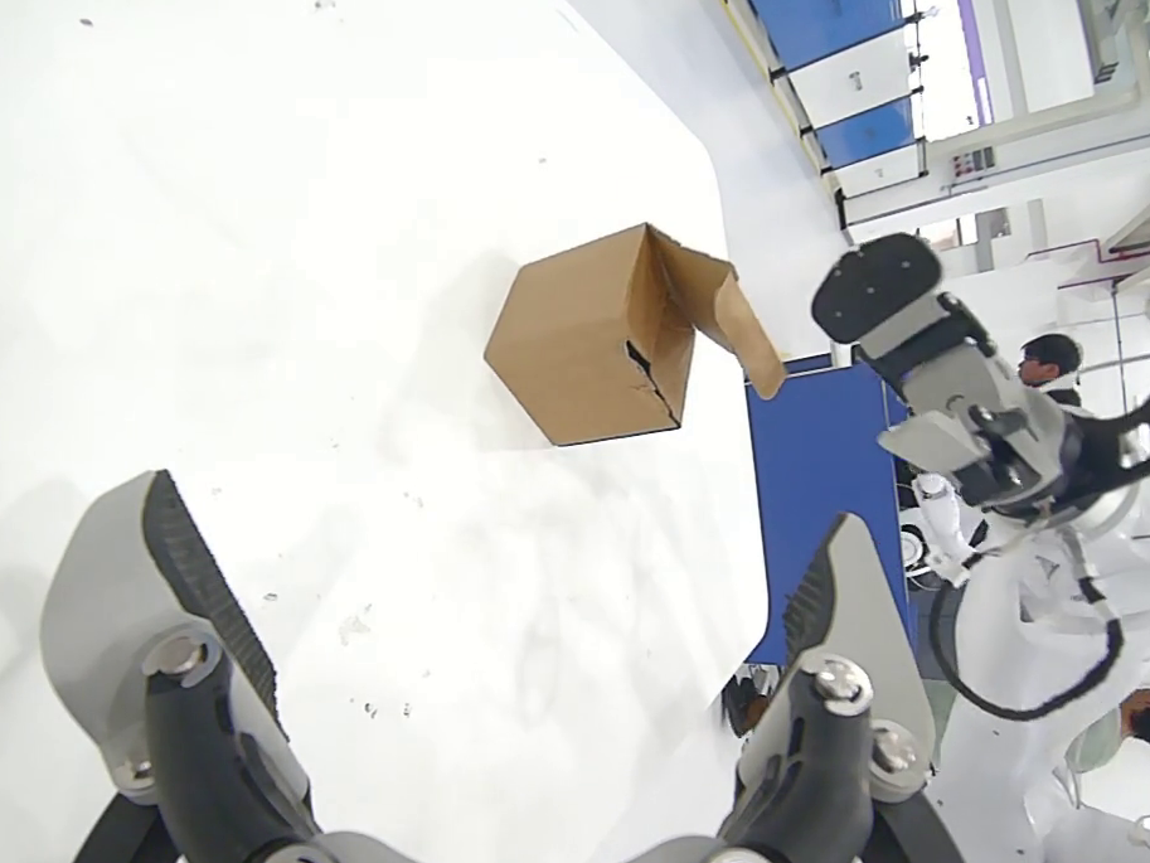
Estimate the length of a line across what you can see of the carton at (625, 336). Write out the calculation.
Actual span ≈ 10.8 cm
Endpoints: (592, 240), (659, 431)
Span in the image = √((659 − 592)² + (431 − 240)²) = 202 px
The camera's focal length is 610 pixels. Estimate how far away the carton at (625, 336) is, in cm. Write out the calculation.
Depth = focal length × actual span / span in the image = 610 × 10.8 / 202 = 32.6 cm
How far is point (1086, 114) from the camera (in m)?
4.226
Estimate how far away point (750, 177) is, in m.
3.642
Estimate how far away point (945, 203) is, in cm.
486.0
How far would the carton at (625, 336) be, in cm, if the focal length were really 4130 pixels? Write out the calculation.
Depth = focal length × actual span / span in the image = 4130 × 10.8 / 202 = 220.8 cm
